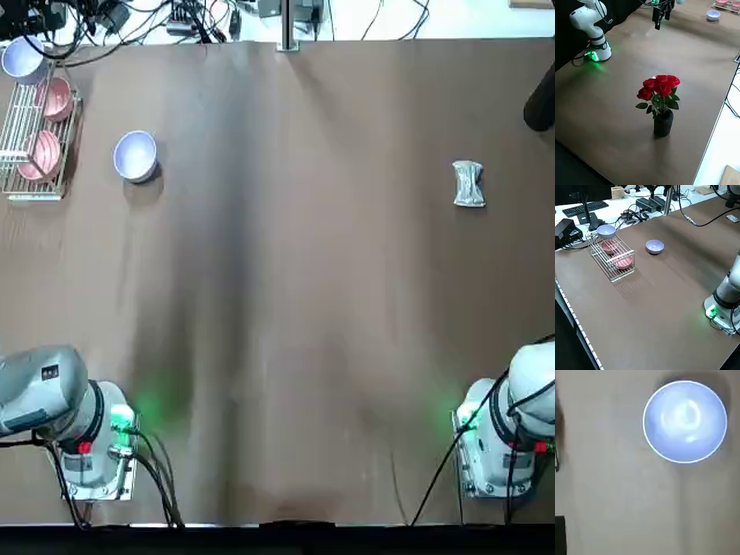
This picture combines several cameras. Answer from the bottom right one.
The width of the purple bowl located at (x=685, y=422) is 13.7 centimetres.
